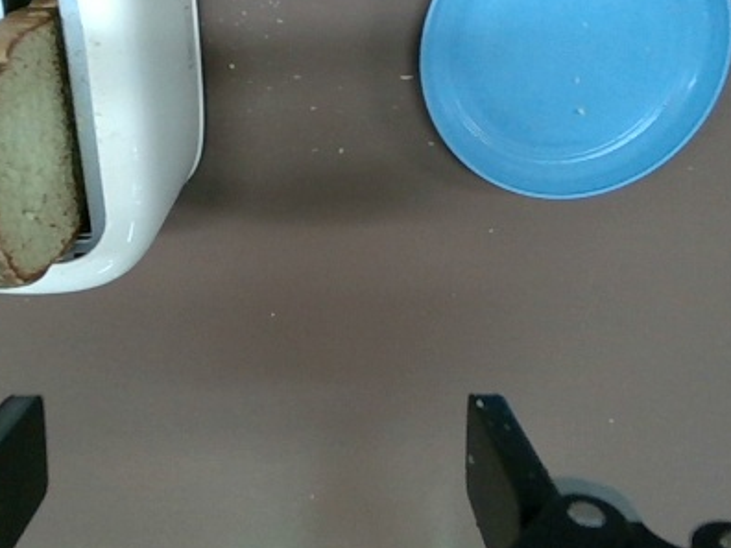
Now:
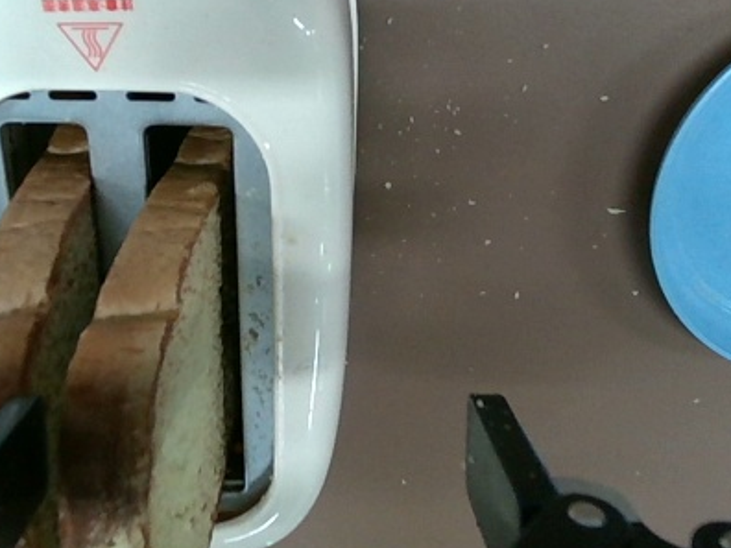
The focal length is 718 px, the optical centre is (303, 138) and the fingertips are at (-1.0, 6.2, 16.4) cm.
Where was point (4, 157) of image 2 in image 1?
out of view
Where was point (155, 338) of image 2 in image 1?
out of view
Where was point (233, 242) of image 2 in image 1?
[64, 53]
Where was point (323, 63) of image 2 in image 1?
out of view
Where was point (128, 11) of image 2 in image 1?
out of view
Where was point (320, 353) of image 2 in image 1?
[130, 129]
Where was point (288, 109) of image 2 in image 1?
out of view
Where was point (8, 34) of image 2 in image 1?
out of view
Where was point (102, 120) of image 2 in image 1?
out of view
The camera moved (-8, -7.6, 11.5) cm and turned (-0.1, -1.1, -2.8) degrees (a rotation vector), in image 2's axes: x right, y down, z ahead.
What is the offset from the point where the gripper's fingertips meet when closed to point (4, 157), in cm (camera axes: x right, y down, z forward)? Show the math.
In image 1: out of view, so can't triangulate
Estimated depth: about 20.7 cm
Right of the camera = (x - centre x) * depth / focal length = (4 - 303) * 20.7 / 718 = -8.6 cm
Down from the camera = (y - centre y) * depth / focal length = (157 - 138) * 20.7 / 718 = 0.5 cm
From the fingertips = (right, down, depth) - fingertips = (-8.6, 0.5, 20.7) - (-1.0, 6.2, 16.4) = (-7.6, -5.7, 4.3) cm
Would the fingertips close on that exact spot? no
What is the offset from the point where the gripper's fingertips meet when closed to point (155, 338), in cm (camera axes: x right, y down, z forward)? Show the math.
In image 1: out of view, so can't triangulate
Estimated depth: about 15.4 cm
Right of the camera = (x - centre x) * depth / focal length = (155 - 303) * 15.4 / 718 = -3.2 cm
Down from the camera = (y - centre y) * depth / focal length = (338 - 138) * 15.4 / 718 = 4.3 cm
From the fingertips = (right, down, depth) - fingertips = (-3.2, 4.3, 15.4) - (-1.0, 6.2, 16.4) = (-2.2, -1.9, -1.0) cm
Would the fingertips close on that exact spot? no
